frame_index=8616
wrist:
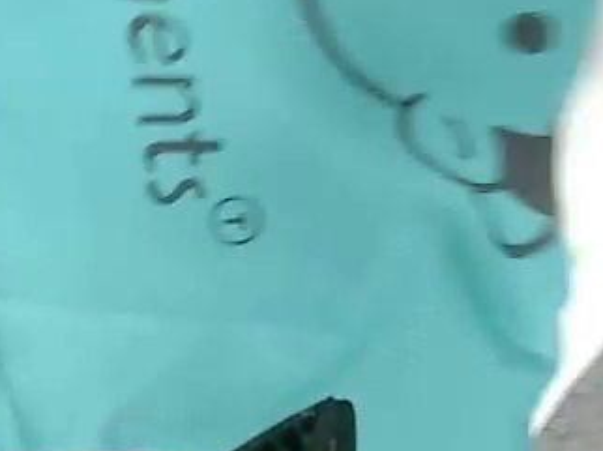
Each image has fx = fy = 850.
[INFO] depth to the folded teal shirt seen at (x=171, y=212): 20.4cm
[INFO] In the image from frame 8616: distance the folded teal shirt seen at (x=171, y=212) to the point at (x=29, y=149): 3.3cm
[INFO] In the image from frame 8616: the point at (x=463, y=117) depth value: 18.4cm
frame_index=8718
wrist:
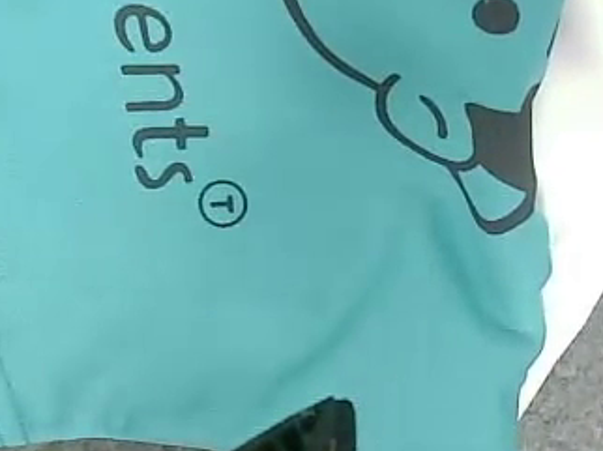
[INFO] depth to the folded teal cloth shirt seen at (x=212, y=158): 20.8cm
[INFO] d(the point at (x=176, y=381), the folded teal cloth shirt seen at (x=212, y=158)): 5.9cm
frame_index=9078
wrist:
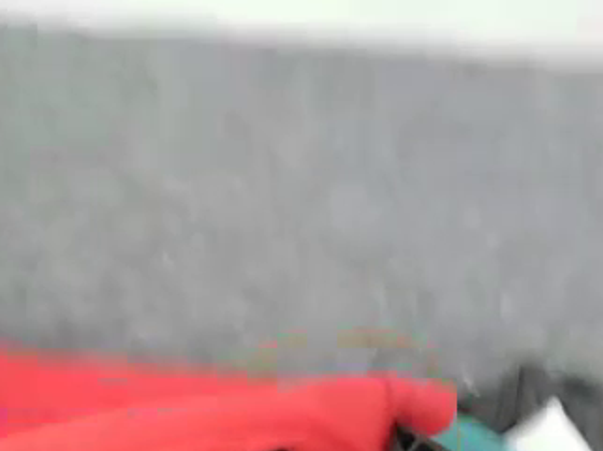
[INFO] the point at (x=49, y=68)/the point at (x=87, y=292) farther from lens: the point at (x=49, y=68)
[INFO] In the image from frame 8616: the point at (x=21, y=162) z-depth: 20.0cm
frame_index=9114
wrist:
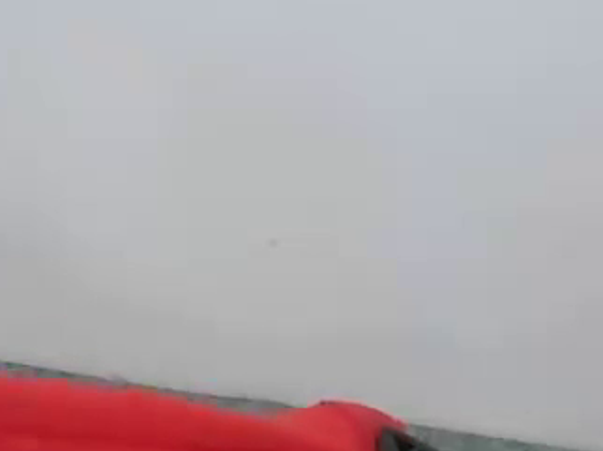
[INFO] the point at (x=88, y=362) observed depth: 59.8cm
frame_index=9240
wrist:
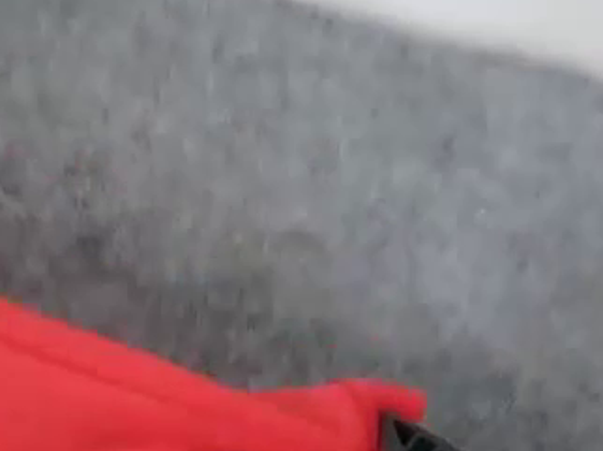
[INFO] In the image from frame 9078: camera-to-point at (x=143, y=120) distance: 44.3cm
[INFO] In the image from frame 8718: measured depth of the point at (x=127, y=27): 19.8cm
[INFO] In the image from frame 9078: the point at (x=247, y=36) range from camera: 49.1cm
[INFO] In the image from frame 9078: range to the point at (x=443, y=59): 50.0cm
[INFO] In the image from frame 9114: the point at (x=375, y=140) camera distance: 52.5cm
